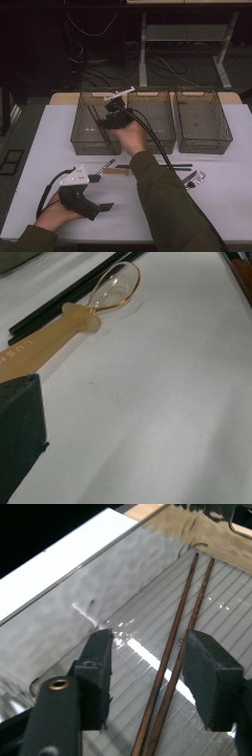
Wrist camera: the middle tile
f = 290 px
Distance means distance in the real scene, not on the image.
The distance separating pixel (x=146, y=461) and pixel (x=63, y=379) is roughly 6.2 centimeters.
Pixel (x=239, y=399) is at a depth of 16.0 centimeters.
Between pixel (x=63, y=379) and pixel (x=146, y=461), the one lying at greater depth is pixel (x=63, y=379).
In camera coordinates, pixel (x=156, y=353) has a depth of 17.7 centimeters.
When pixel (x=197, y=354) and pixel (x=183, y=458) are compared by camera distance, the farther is pixel (x=197, y=354).
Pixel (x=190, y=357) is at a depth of 17.7 centimeters.
